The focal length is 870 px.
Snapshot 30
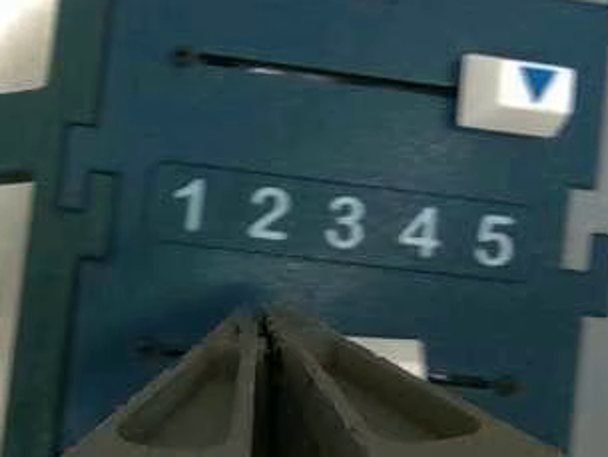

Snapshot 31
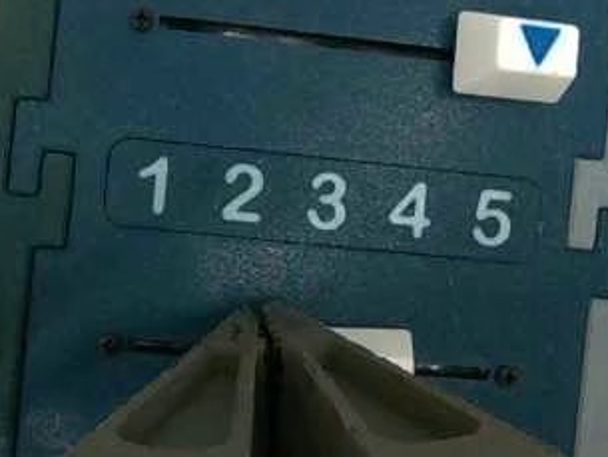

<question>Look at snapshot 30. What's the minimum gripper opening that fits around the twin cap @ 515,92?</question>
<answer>From the image, the width of the twin cap @ 515,92 is estimated at 0.020 m.</answer>
